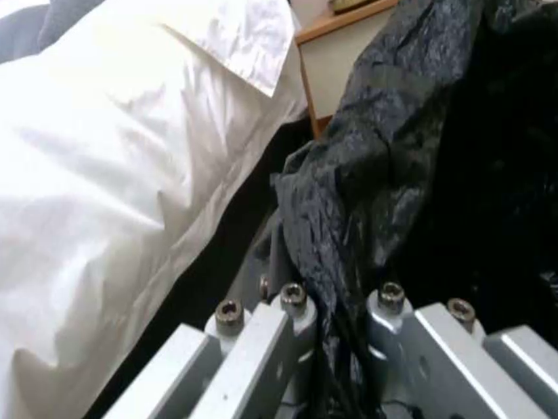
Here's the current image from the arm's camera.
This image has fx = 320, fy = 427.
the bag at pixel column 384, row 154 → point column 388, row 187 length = 0.9 cm.
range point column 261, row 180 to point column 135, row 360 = 40.5 cm.
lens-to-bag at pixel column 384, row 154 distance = 11.2 cm.
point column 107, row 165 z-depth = 34.1 cm.
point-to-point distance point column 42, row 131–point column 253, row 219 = 42.1 cm.
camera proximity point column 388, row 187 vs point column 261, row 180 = Point column 388, row 187.
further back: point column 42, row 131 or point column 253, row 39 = Point column 253, row 39.
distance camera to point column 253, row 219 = 68.3 cm.
